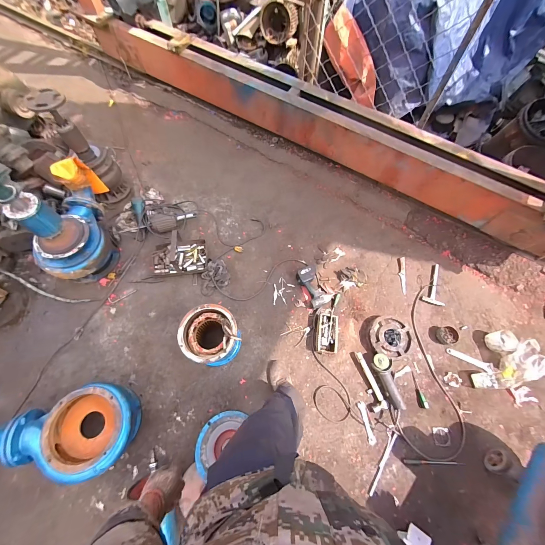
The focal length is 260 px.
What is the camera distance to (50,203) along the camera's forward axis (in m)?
1.555

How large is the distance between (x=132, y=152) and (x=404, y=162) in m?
1.823

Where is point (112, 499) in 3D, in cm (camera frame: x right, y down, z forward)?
(-70.5, 100.4, 112.8)

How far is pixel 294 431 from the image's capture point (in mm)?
921

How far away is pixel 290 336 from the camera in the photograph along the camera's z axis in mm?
1429

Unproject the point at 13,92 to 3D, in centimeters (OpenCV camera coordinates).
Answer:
(-150.6, -104.8, 148.6)

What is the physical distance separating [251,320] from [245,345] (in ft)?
0.454

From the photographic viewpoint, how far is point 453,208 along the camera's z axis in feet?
4.924

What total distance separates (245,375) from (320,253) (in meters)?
0.844

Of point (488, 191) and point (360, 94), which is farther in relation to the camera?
point (360, 94)

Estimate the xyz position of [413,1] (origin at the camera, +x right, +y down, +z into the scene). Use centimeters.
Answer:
(75.0, -143.9, 135.5)

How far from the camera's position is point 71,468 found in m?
0.976

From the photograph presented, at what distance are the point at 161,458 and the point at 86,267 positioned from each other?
991 millimetres

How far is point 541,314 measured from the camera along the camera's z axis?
147.8 centimetres

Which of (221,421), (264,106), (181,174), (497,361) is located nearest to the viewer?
(221,421)

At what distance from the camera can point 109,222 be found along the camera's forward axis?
1548 mm

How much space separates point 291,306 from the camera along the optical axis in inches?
59.09

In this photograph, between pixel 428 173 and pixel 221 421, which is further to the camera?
pixel 428 173

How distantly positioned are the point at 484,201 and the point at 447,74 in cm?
73.6

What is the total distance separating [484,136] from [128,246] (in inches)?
104.51

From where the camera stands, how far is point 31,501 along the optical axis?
1146 mm

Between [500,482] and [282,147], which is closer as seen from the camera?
[500,482]

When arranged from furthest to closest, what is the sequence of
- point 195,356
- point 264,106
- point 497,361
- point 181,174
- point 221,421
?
point 181,174, point 264,106, point 497,361, point 221,421, point 195,356
